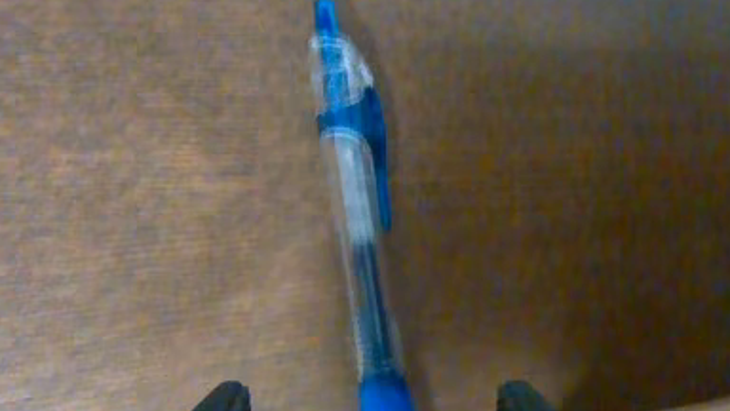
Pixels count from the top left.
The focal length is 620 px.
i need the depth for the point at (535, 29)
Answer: 0.169 metres
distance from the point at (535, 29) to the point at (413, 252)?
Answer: 0.072 metres
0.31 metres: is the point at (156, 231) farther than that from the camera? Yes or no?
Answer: no
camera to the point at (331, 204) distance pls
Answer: 0.150 metres
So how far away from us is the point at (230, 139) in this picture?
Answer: 0.147 metres
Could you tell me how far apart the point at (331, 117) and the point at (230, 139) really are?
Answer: 0.025 metres
